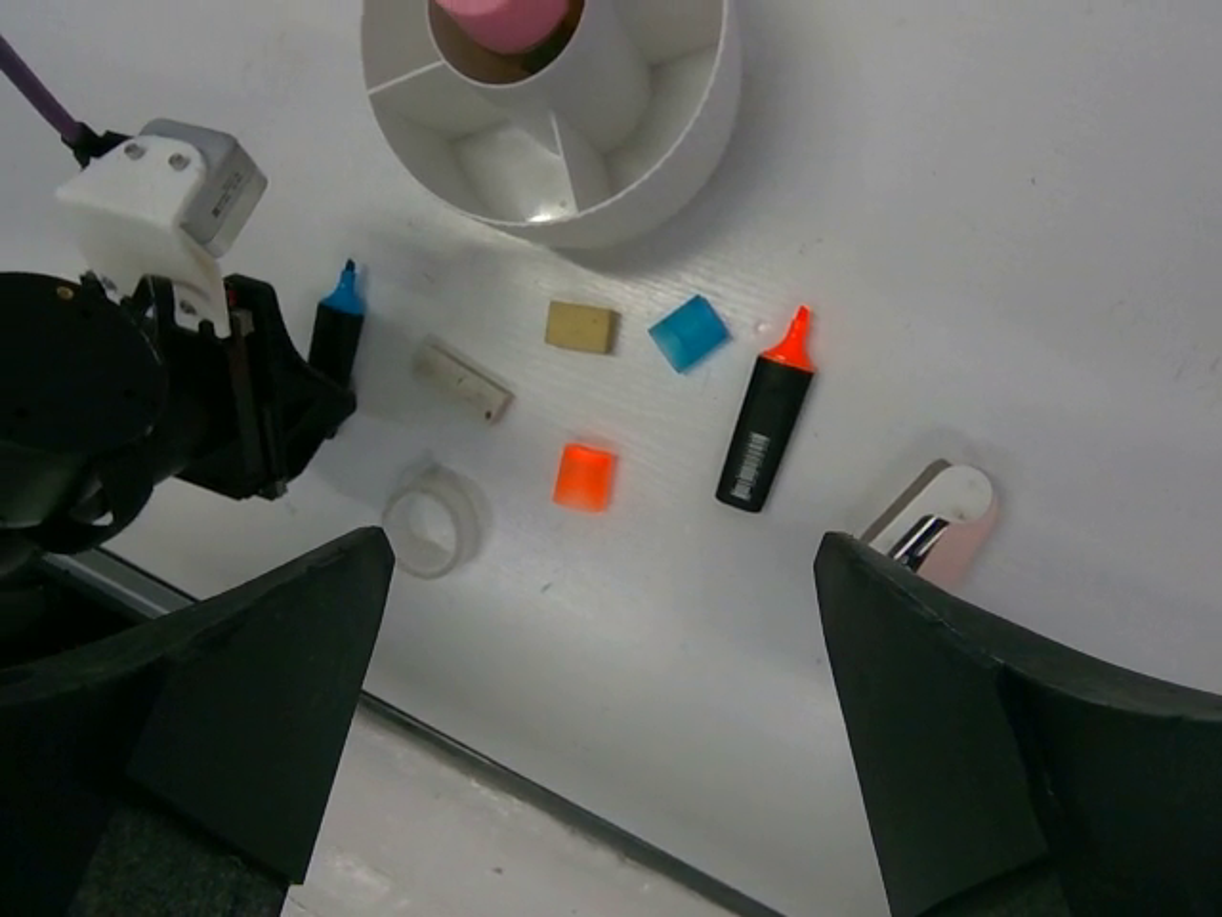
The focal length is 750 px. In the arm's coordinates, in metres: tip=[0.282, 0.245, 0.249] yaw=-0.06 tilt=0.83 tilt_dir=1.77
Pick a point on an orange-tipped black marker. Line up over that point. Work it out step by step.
Orange-tipped black marker: at (783, 377)
Where the gripper would land: (740, 459)
Gap right in the image ≈ 0.020 m
Gap up in the image ≈ 0.038 m
Image right, in the arm's axes = (cos(yaw), sin(yaw)) = (cos(-0.06), sin(-0.06)) = (0.998, -0.060)
Image up, in the arm's axes = (-sin(yaw), cos(yaw)) = (0.060, 0.998)
Move = gap right * image right + gap up * image up = 0.020 * (0.998, -0.060) + 0.038 * (0.060, 0.998) = (0.022, 0.037) m
Goal = tip + move = (0.282, 0.245) + (0.022, 0.037) = (0.304, 0.282) m
Distance to move = sqrt(0.022^2 + 0.037^2) = 0.043 m
Lined up before moving (within 0.02 m)? 0.043 >= 0.02, so no
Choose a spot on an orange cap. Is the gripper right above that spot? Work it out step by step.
Orange cap: at (587, 469)
Where the gripper would land: (740, 459)
Gap right in the image ≈ -0.079 m
Gap up in the image ≈ -0.008 m
Image right, in the arm's axes = (cos(yaw), sin(yaw)) = (cos(-0.06), sin(-0.06)) = (0.998, -0.060)
Image up, in the arm's axes = (-sin(yaw), cos(yaw)) = (0.060, 0.998)
Move = gap right * image right + gap up * image up = -0.079 * (0.998, -0.060) + (-0.008) * (0.060, 0.998) = (-0.079, -0.003) m
Goal = tip + move = (0.282, 0.245) + (-0.079, -0.003) = (0.203, 0.242) m
Distance to move = sqrt((-0.079)^2 + (-0.003)^2) = 0.079 m
Lined up (within 0.02 m)? 0.079 >= 0.02, so no
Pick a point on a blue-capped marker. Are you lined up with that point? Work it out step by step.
Blue-capped marker: at (340, 314)
Where the gripper would land: (740, 459)
Gap right in the image ≈ -0.212 m
Gap up in the image ≈ 0.071 m
Image right, in the arm's axes = (cos(yaw), sin(yaw)) = (cos(-0.06), sin(-0.06)) = (0.998, -0.060)
Image up, in the arm's axes = (-sin(yaw), cos(yaw)) = (0.060, 0.998)
Move = gap right * image right + gap up * image up = -0.212 * (0.998, -0.060) + 0.071 * (0.060, 0.998) = (-0.207, 0.084) m
Goal = tip + move = (0.282, 0.245) + (-0.207, 0.084) = (0.075, 0.329) m
Distance to move = sqrt((-0.207)^2 + 0.084^2) = 0.223 m
Lined up (within 0.02 m)? 0.223 >= 0.02, so no
